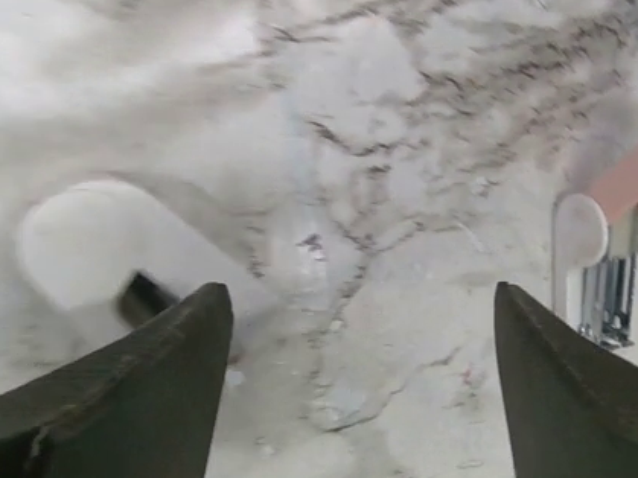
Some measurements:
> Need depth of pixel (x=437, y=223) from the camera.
Roughly 217 mm from the viewpoint.
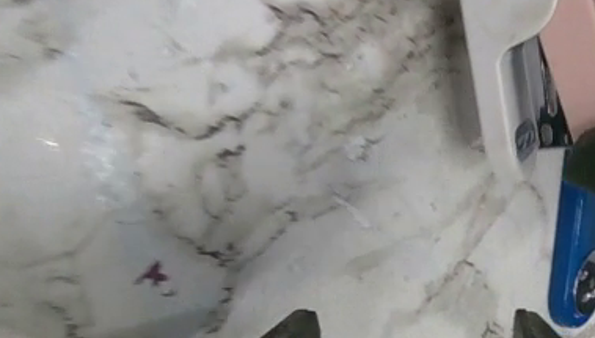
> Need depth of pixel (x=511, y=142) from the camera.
Roughly 184 mm from the viewpoint.
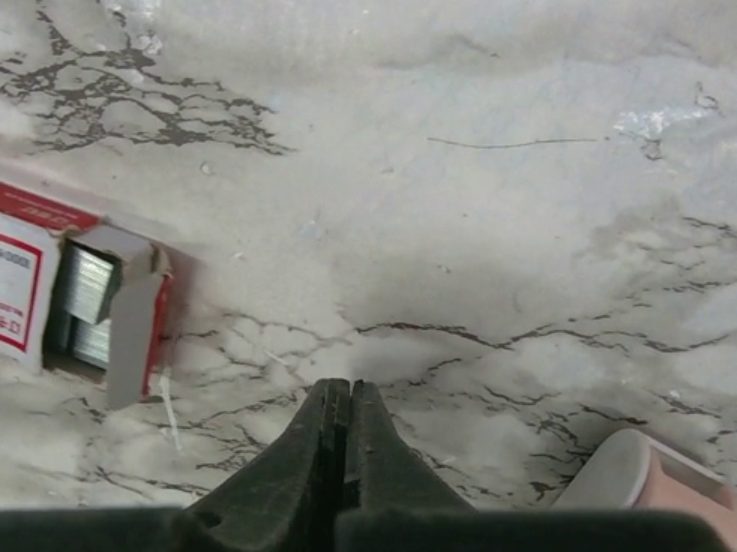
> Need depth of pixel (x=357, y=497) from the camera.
Roughly 80 mm from the viewpoint.
